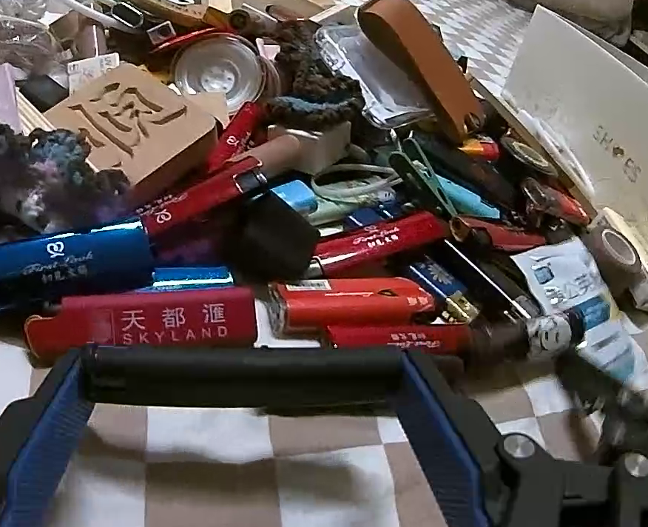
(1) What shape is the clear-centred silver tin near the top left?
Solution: It is round.
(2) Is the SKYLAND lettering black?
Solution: No, it's white.
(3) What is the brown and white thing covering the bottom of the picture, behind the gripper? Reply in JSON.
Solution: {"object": "checked cloth"}
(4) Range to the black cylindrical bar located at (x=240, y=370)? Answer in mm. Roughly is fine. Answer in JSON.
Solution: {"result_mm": 108}
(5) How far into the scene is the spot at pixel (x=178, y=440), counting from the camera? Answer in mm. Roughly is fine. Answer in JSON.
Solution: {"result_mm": 130}
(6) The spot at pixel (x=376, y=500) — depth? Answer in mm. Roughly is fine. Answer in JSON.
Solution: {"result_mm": 136}
